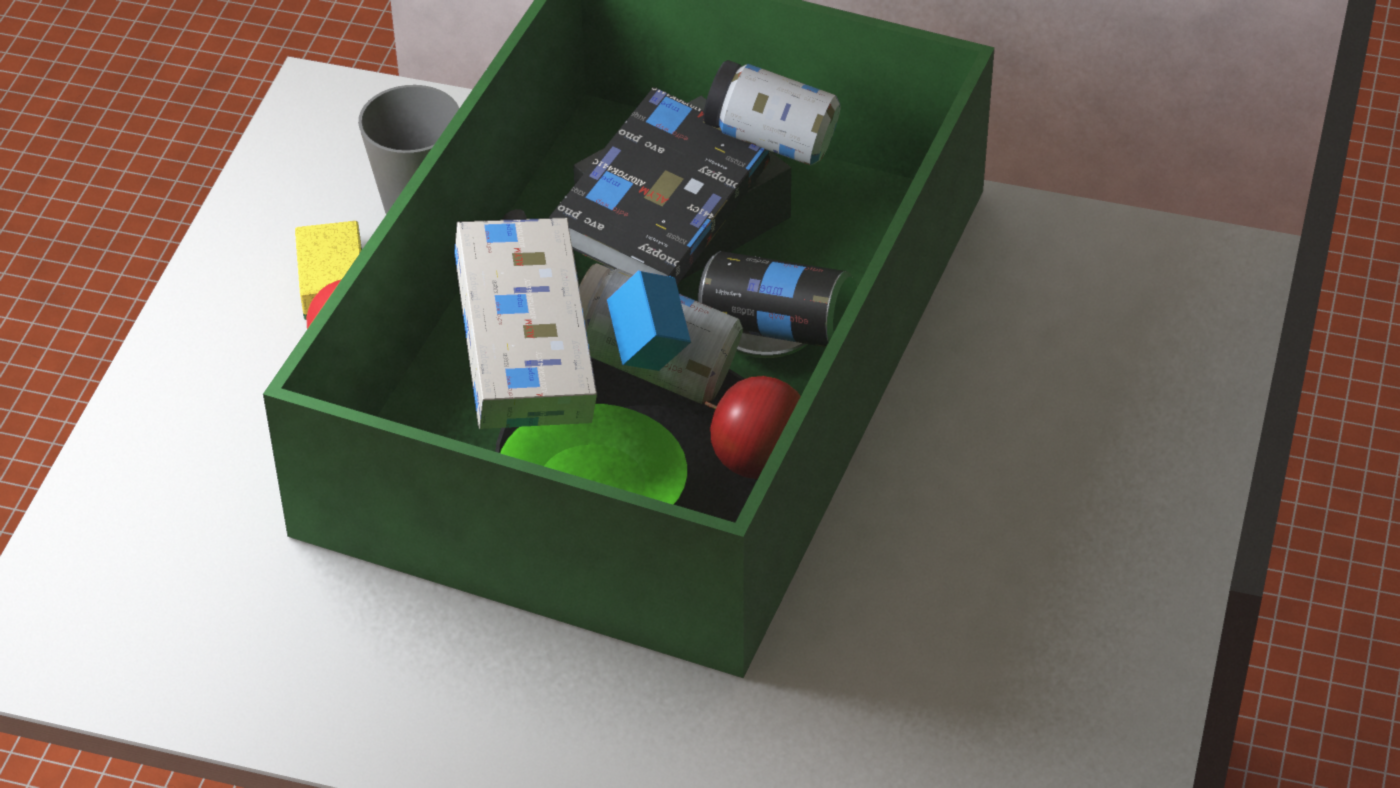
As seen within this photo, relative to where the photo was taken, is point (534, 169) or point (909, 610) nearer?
point (909, 610)

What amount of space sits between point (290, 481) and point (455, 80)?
932mm

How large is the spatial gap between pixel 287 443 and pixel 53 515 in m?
0.245

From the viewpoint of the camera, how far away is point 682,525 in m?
2.203

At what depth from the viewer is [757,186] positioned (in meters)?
2.601

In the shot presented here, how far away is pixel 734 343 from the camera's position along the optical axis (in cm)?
242.1

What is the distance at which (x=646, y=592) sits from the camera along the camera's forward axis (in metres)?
2.278

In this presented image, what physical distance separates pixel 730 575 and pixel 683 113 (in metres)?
0.534

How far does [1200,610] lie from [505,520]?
1.831 feet

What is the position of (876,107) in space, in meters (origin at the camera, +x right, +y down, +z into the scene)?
(0.158, -0.257, 2.652)

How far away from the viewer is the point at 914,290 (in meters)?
2.521

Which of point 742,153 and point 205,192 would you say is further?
point 205,192

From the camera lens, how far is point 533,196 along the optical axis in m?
2.686

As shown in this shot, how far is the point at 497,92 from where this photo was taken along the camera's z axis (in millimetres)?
2563

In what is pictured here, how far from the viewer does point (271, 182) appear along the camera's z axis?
2711 millimetres

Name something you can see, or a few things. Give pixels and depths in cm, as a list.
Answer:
- book [659,189]: 254.2 cm
- can [777,296]: 246.8 cm

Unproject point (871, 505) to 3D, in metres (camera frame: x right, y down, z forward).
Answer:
(0.141, 0.092, 2.432)

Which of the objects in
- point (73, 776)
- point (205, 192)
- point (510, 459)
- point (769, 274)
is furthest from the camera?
point (205, 192)
